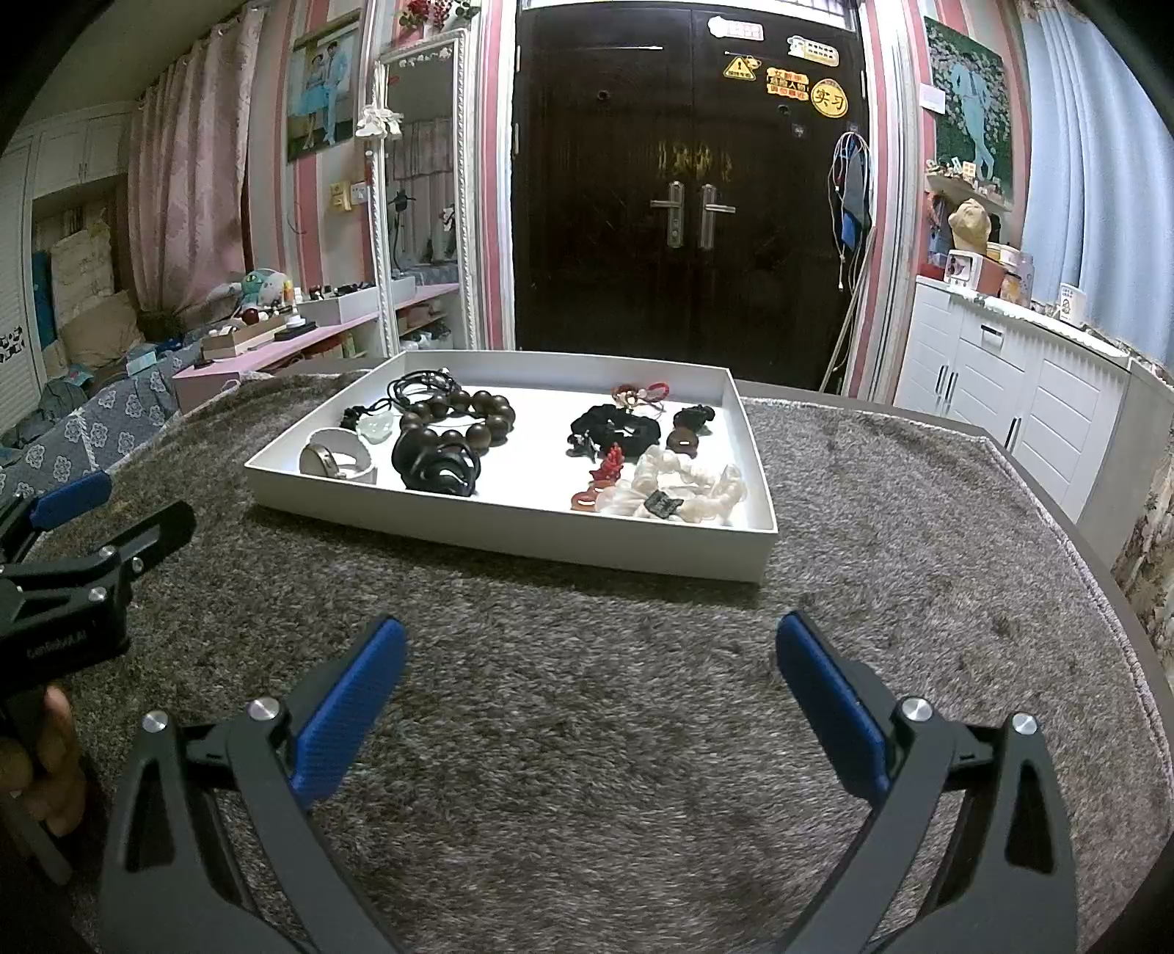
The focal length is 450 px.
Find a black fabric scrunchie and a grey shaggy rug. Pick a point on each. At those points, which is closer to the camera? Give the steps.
Black fabric scrunchie: at (609, 425), depth ≈ 34.2 cm
Grey shaggy rug: at (593, 763), depth ≈ 13.9 cm
Compare the depths: 13.9 < 34.2
Answer: grey shaggy rug
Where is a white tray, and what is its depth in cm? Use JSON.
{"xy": [519, 511], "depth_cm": 21.4}
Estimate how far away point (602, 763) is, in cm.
13.9
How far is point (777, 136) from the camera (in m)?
1.251
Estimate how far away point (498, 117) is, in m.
1.309
